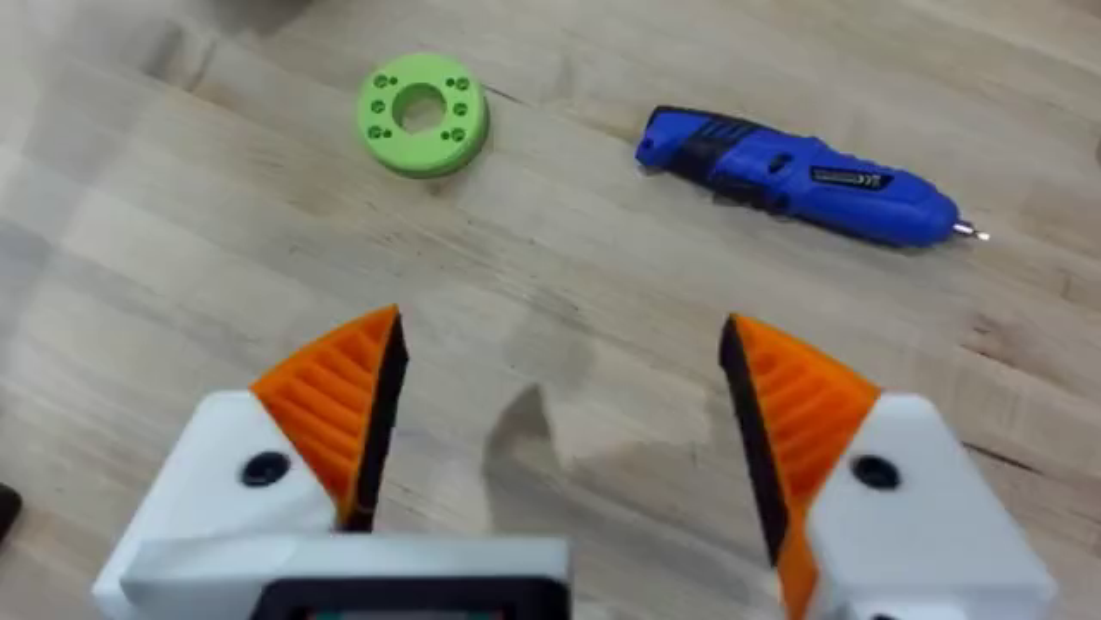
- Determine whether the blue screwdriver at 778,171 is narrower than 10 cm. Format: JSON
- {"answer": true}
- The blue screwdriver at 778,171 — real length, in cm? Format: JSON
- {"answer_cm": 22.3}
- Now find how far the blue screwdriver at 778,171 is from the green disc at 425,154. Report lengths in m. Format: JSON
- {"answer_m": 0.231}
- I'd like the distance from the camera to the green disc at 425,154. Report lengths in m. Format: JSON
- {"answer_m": 0.427}
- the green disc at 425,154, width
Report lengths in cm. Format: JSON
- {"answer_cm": 8.9}
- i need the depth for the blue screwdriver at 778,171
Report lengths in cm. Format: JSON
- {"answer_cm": 39.7}
